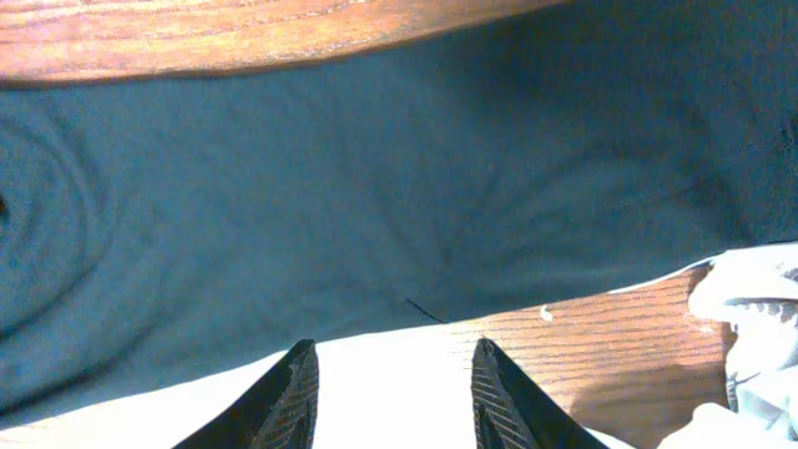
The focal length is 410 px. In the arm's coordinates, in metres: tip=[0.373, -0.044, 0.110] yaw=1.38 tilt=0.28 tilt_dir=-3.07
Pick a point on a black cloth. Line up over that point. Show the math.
Black cloth: at (494, 168)
Where the gripper would land: (413, 252)
Gap right in the picture ≈ 0.040 m
Gap up in the picture ≈ 0.044 m
Picture right, in the arm's axes = (cos(yaw), sin(yaw)) = (cos(1.38), sin(1.38)) = (0.190, 0.982)
Picture up, in the arm's axes = (-sin(yaw), cos(yaw)) = (-0.982, 0.190)
Move = gap right × picture right + gap up × picture up = 0.040 × (0.190, 0.982) + 0.044 × (-0.982, 0.190) = (-0.036, 0.048) m
New position = tip + move = (0.373, -0.044) + (-0.036, 0.048) = (0.337, 0.004) m
Distance to move = √((-0.036)² + 0.048²) = 0.060 m
Already lined up (within 0.02 m)? 0.060 ≥ 0.02, so no
